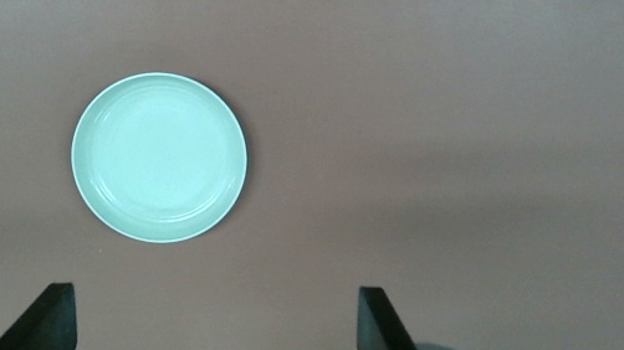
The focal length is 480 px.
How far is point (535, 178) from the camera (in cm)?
57.9
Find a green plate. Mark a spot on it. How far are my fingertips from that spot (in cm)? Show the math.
Where the fingertips would meet: at (221, 297), depth ~ 16.4 cm
Green plate: at (159, 158), depth ~ 56.6 cm
Ahead = object depth - fingertip depth = 56.6 - 16.4 = 40.2 cm
Right of the fingertips ~ -9.9 cm
Down from the fingertips ~ -1.8 cm
Distance = sqrt(ahead**2 + right**2 + down**2) = sqrt(40.2**2 + (-9.9)**2 + (-1.8)**2) = 41.4 cm
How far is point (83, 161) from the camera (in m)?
0.552
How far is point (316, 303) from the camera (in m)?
0.603
